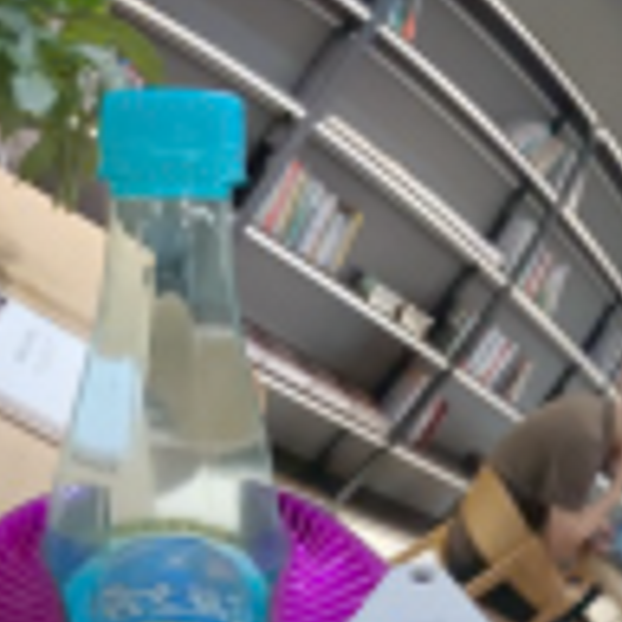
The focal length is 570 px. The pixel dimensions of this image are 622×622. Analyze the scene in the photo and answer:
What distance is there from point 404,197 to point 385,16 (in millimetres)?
630

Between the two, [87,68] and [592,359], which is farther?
[592,359]

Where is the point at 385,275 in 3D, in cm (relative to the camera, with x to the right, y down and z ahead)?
(32.4, -14.6, 241.0)

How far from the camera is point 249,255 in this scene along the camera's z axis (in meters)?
2.216

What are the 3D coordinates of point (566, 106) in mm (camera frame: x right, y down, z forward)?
(1204, -846, 2223)

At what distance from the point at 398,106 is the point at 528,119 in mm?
695

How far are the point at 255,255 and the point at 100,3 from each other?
1680 millimetres

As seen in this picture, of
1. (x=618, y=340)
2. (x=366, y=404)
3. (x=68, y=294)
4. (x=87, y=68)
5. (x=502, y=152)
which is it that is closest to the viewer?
(x=87, y=68)

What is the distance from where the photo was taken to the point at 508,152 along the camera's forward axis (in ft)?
6.680

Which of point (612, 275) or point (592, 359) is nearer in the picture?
point (612, 275)

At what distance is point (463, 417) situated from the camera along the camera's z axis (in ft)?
9.494

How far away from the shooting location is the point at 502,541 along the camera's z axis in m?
1.372

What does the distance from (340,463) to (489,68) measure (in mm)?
1912

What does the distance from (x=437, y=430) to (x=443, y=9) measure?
6.521ft

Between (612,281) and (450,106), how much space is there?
1323 mm

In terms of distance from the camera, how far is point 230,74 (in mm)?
1883

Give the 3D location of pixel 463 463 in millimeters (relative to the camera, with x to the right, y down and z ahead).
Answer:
(838, 794, 2848)

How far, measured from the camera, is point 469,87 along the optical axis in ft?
7.229

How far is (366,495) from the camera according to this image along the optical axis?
2769mm

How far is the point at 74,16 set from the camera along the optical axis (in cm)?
55.2

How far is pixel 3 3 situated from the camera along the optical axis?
0.446 metres

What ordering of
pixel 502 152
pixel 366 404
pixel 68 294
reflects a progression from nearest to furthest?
1. pixel 68 294
2. pixel 502 152
3. pixel 366 404

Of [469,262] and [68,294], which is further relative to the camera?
[469,262]
